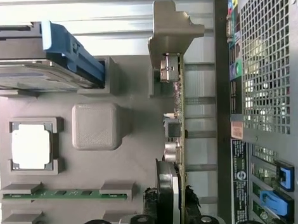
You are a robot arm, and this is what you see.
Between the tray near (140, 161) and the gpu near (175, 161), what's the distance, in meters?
About 0.148 m.
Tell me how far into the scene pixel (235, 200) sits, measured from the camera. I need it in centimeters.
About 27.4 cm.
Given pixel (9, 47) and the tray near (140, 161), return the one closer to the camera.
Pixel (9, 47).
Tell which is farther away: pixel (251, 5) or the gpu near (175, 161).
Pixel (251, 5).
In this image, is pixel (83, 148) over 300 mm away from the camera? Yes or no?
No.
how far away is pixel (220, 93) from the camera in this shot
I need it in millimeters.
About 276 mm.
